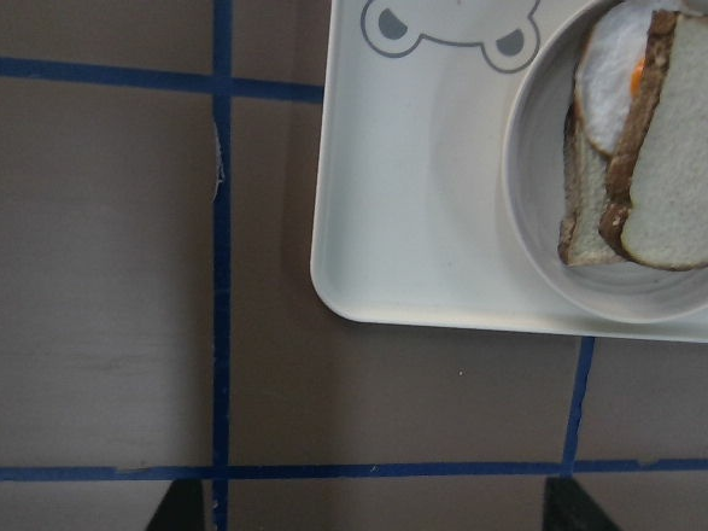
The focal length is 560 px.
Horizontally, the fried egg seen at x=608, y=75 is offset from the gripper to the right.
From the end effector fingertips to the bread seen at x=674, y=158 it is 264 mm.
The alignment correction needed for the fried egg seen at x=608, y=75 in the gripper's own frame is 143 mm right and 160 mm up.
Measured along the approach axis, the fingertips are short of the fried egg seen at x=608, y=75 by 170 mm.
